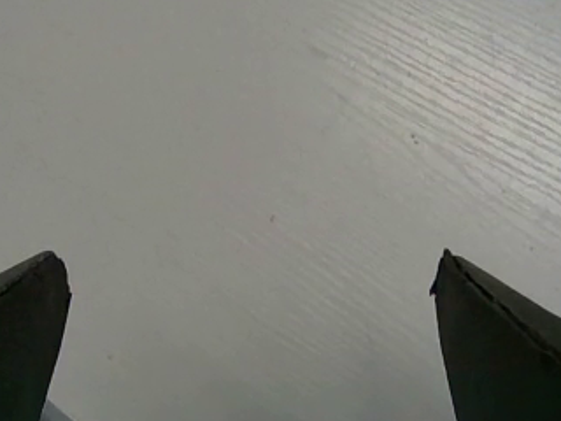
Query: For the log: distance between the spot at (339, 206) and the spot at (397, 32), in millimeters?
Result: About 81 mm
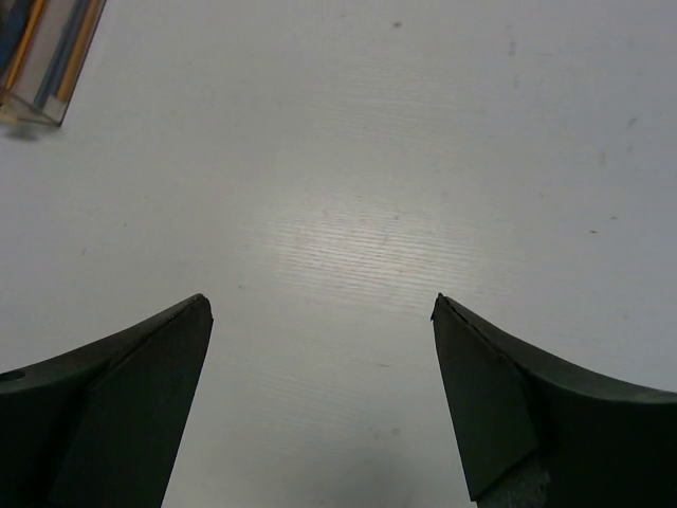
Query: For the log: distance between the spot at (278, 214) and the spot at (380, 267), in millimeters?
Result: About 105 mm
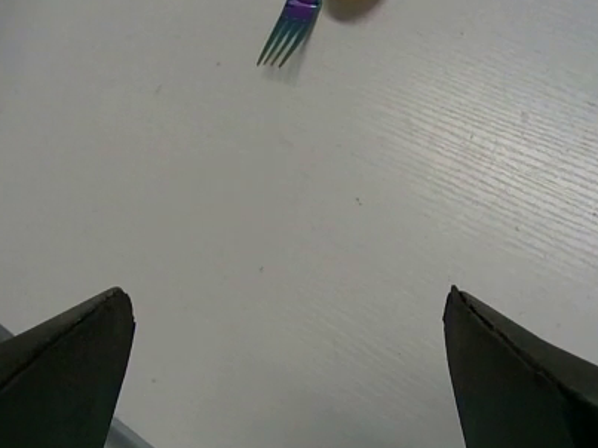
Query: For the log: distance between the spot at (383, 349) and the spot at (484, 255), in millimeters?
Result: About 75 mm
